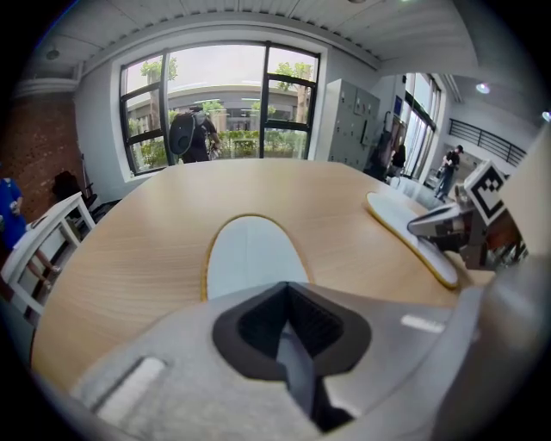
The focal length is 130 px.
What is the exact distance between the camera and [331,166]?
581mm

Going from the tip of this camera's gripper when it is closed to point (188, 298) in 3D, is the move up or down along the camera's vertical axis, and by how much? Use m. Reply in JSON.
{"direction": "down", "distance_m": 0.027}

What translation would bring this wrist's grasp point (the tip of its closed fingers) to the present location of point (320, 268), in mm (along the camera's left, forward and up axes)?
(-36, 25, -2)

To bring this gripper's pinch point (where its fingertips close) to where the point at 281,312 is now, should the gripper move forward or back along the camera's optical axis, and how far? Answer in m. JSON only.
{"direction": "back", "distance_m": 0.021}

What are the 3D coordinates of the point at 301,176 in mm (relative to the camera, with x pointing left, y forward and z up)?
(-68, 403, 136)

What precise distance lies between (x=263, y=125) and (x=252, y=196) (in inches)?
82.79

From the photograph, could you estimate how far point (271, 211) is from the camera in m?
0.22

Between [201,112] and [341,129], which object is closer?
[201,112]

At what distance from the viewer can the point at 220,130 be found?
5.613ft

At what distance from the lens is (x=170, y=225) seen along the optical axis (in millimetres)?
166

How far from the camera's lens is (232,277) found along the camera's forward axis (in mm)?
112

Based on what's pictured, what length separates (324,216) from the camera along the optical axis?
0.22m

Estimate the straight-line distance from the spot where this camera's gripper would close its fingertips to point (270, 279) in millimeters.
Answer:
19

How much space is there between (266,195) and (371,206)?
0.23 m

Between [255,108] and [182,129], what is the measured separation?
1.19 m

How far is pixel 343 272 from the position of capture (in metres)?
0.13

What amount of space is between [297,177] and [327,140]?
5.807 feet

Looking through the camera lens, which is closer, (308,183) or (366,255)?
(366,255)

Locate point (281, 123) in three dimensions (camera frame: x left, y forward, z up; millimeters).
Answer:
(-6, 1850, 1556)

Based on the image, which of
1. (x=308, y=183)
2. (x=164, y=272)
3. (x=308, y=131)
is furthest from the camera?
(x=308, y=131)

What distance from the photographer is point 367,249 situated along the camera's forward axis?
0.524ft

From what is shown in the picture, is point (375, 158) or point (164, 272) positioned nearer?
point (164, 272)

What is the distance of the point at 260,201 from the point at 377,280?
22.2cm

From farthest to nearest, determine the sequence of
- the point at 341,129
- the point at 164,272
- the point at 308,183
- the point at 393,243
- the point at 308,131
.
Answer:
the point at 308,131 > the point at 341,129 > the point at 308,183 > the point at 393,243 > the point at 164,272

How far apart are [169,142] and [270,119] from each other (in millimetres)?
1518

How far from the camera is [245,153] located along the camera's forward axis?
2028mm

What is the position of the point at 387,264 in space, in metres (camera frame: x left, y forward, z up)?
(-0.141, 0.137, -0.062)
